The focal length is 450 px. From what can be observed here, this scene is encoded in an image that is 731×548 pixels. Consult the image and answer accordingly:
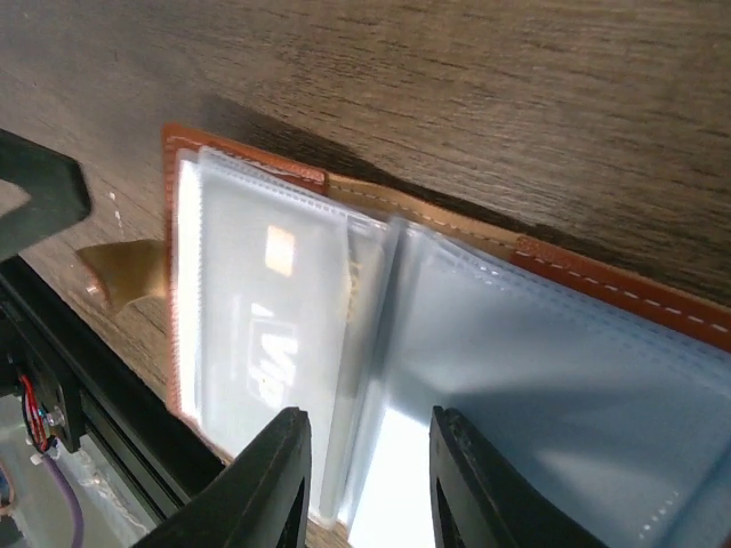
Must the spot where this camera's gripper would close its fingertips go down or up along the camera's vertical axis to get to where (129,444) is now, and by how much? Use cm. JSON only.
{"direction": "down", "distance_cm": 6.5}

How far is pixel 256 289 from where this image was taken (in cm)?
11.7

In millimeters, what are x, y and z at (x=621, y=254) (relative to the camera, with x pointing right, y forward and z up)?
(42, 72, 3)

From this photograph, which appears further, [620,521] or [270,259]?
[270,259]

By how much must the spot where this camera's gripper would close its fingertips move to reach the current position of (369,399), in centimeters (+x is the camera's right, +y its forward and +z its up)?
(0.0, 1.2, 0.4)

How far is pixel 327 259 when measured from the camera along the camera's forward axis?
0.100 meters

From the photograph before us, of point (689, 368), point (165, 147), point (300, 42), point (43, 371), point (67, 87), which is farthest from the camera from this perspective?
point (43, 371)

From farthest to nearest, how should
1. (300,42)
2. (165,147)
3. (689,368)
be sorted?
(165,147)
(300,42)
(689,368)

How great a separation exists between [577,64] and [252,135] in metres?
0.083

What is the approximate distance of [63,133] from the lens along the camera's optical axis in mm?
204

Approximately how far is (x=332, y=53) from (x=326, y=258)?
0.149 feet

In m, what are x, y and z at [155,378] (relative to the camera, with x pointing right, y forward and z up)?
(-0.098, 0.209, -0.049)

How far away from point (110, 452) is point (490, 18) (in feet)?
1.060

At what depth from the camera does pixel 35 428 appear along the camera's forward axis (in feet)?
1.006

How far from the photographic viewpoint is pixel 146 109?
15.3 centimetres

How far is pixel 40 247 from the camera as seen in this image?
0.884 ft

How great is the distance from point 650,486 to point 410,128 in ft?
0.254

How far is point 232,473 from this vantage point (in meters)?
0.065

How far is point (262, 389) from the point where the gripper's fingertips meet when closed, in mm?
45

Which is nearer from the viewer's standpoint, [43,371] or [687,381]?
[687,381]

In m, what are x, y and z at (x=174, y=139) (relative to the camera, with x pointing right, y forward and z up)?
(-0.054, 0.126, 0.038)

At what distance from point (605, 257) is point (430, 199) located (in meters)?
0.035

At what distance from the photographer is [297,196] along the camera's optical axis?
0.101 metres

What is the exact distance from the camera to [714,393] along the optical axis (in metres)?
0.065

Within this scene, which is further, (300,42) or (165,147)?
(165,147)

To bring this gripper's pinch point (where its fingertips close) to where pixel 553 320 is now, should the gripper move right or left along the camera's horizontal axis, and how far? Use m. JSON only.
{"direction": "right", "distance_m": 0.031}

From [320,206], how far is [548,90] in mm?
49
